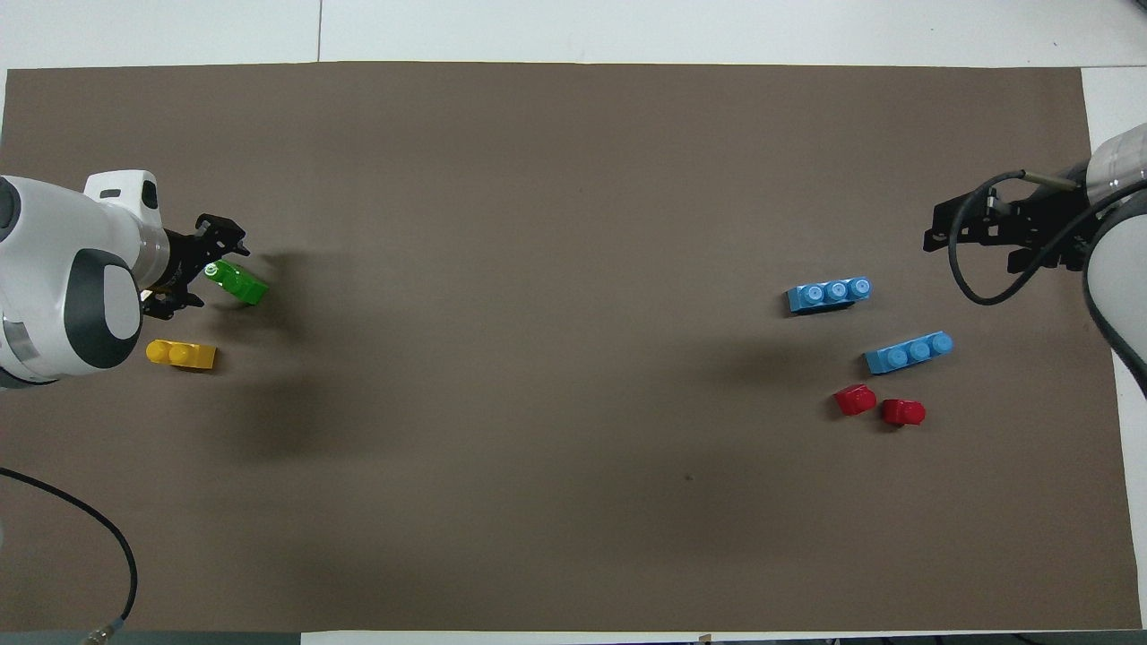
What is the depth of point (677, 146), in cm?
88.6
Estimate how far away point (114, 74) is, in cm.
91.2
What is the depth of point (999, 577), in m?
0.816
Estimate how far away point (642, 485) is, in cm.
83.3
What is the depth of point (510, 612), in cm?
81.5
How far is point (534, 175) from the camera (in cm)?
88.4
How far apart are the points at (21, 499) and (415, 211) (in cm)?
65.7
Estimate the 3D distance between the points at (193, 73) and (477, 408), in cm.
65.5
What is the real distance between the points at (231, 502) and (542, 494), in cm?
41.6
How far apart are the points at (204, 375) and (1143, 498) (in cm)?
128.6
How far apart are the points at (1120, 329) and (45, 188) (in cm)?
78.7
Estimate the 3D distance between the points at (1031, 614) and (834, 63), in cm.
80.2
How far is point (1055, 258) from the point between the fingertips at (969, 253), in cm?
7.6
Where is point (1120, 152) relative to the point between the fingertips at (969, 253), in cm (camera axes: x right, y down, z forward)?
-2.0, -4.7, -19.1
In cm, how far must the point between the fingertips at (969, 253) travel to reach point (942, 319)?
27.7
